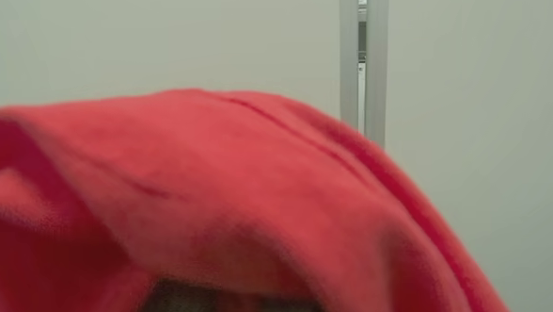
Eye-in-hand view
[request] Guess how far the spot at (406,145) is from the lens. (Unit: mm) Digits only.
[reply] 863
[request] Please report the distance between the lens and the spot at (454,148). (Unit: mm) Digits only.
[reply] 864
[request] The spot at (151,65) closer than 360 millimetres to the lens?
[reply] nope
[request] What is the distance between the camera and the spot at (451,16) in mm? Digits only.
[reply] 824
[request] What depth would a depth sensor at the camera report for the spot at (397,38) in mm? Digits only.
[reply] 829
